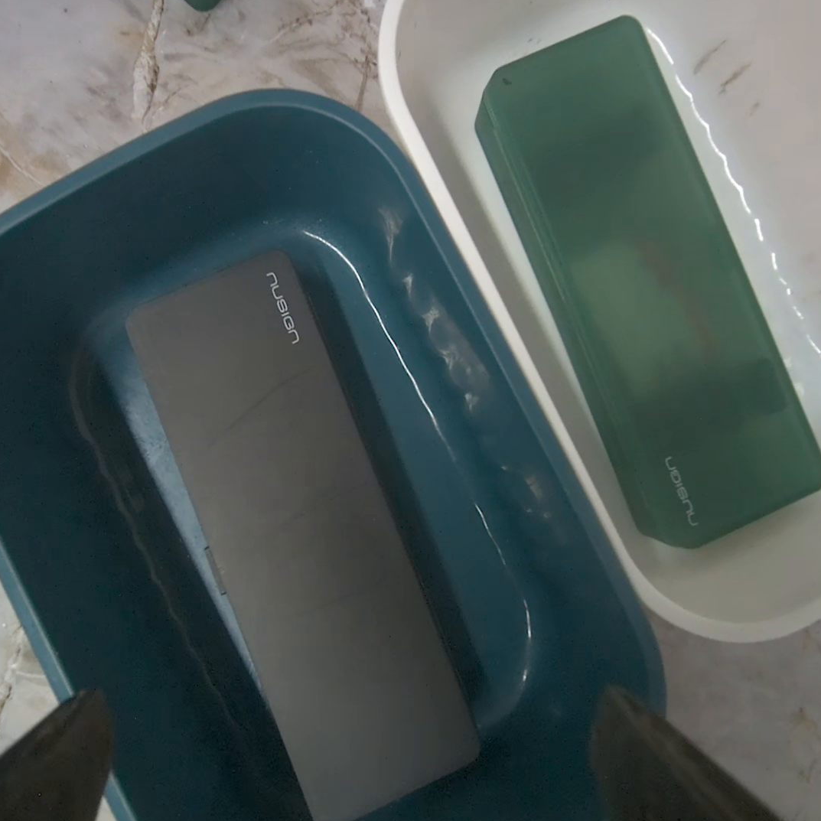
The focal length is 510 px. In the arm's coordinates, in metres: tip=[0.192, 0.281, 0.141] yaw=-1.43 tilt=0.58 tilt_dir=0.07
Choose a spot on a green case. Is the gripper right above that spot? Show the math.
Green case: at (649, 291)
Where the gripper would land: (344, 603)
Error right in the picture ≈ 0.125 m
Error up in the picture ≈ 0.117 m
Picture right, in the arm's axes = (cos(yaw), sin(yaw)) = (cos(-1.43), sin(-1.43)) = (0.140, -0.990)
Picture up, in the arm's axes = (-sin(yaw), cos(yaw)) = (0.990, 0.140)
Move = error right * picture right + error up * picture up = 0.125 * (0.140, -0.990) + 0.117 * (0.990, 0.140) = (0.133, -0.107) m
Goal = tip + move = (0.192, 0.281) + (0.133, -0.107) = (0.325, 0.174) m
Distance to move = sqrt(0.133^2 + (-0.107)^2) = 0.171 m
Lined up (within 0.02 m)? 0.171 >= 0.02, so no
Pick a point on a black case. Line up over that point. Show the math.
Black case: at (306, 529)
Where the gripper would land: (344, 603)
Error right in the picture ≈ -0.014 m
Error up in the picture ≈ 0.026 m
Picture right, in the arm's axes = (cos(yaw), sin(yaw)) = (cos(-1.43), sin(-1.43)) = (0.140, -0.990)
Picture up, in the arm's axes = (-sin(yaw), cos(yaw)) = (0.990, 0.140)
Move = error right * picture right + error up * picture up = -0.014 * (0.140, -0.990) + 0.026 * (0.990, 0.140) = (0.024, 0.018) m
Goal = tip + move = (0.192, 0.281) + (0.024, 0.018) = (0.216, 0.299) m
Distance to move = sqrt(0.024^2 + 0.018^2) = 0.030 m
Lined up already (within 0.02 m)? 0.030 >= 0.02, so no
